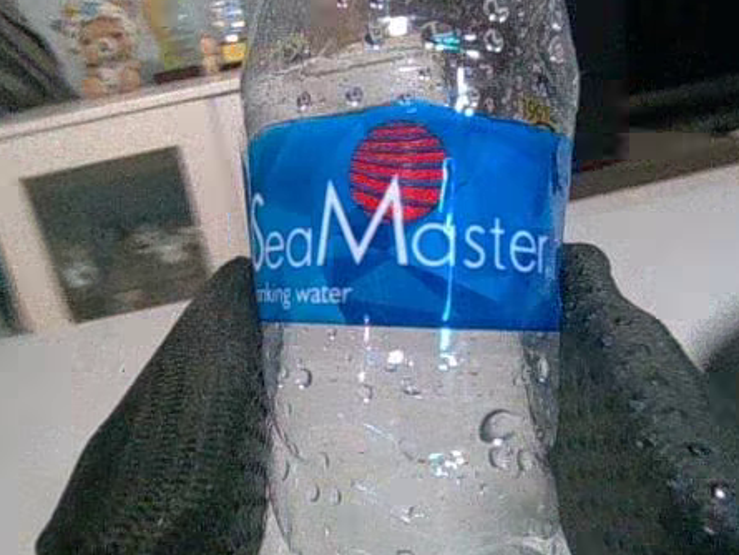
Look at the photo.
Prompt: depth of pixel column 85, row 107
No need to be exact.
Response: 101 centimetres

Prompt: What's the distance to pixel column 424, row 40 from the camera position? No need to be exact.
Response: 8 centimetres

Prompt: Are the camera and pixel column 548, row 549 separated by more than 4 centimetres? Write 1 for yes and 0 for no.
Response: 1

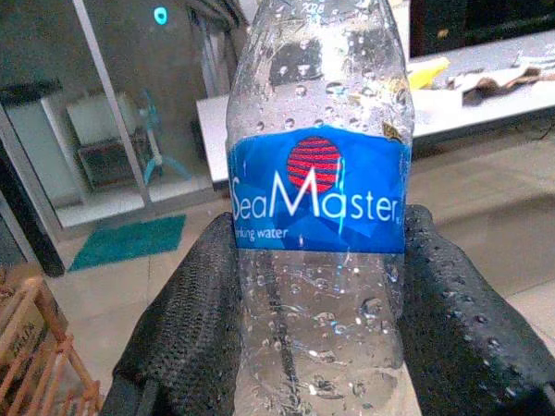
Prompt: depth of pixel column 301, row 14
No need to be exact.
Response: 8 centimetres

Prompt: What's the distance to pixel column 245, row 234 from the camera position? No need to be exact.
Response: 9 centimetres

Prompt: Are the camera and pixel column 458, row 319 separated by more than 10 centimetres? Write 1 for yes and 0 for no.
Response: 0

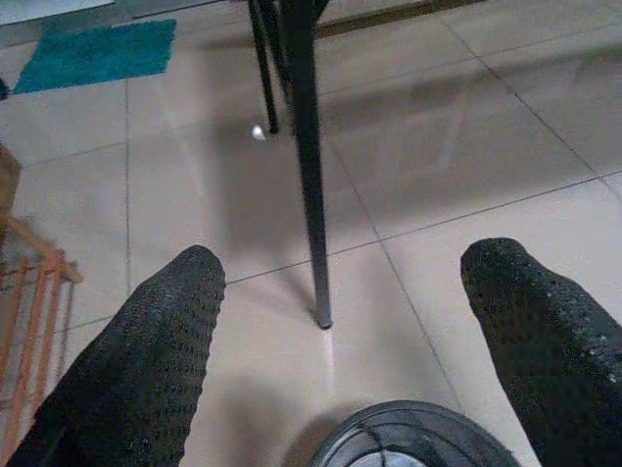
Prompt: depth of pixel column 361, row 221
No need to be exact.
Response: 93 centimetres

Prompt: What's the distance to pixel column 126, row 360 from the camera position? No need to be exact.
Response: 6 centimetres

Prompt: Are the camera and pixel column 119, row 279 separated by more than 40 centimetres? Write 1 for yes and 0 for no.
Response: 1

